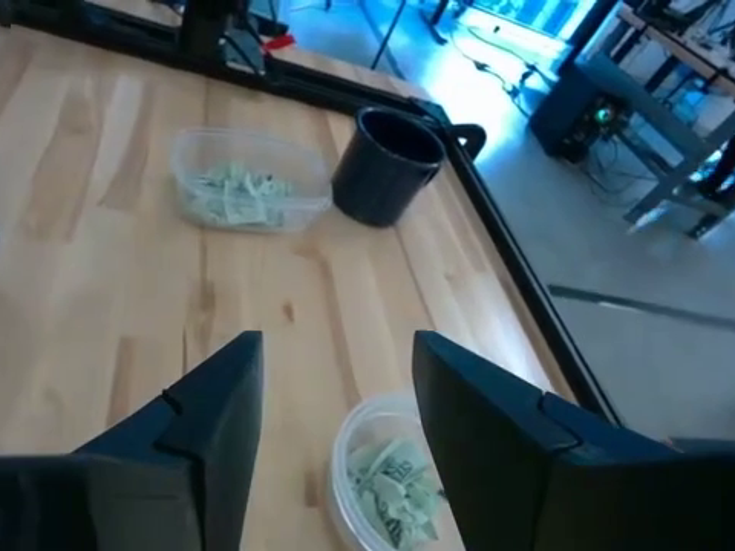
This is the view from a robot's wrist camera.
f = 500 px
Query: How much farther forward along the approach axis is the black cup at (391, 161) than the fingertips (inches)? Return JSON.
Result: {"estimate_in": 15.1}
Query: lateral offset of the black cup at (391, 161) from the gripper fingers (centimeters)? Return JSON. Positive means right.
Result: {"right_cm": 7.3}
